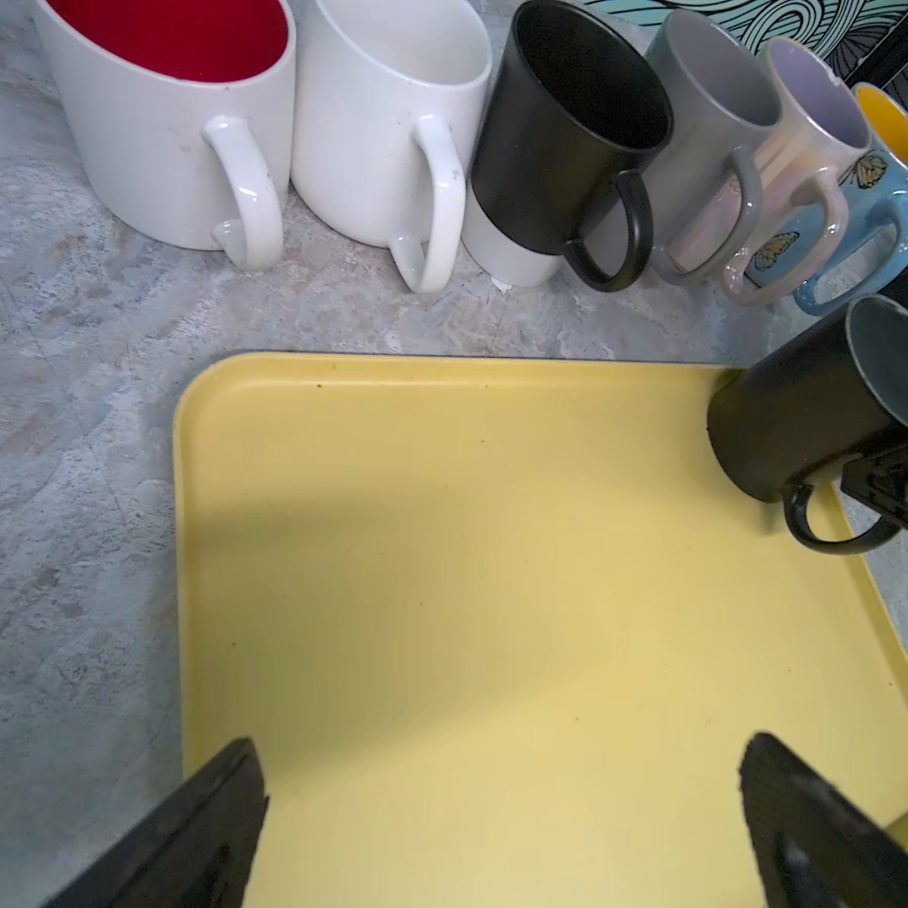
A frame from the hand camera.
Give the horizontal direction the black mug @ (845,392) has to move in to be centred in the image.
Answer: Left
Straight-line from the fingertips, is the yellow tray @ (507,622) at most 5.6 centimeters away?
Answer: No
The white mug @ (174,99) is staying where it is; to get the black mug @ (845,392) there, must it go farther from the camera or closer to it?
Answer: Closer
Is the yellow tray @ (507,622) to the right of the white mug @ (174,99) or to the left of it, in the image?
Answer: Right
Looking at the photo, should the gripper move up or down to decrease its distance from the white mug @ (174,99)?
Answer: Up
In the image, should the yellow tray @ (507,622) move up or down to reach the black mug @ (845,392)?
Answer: Up
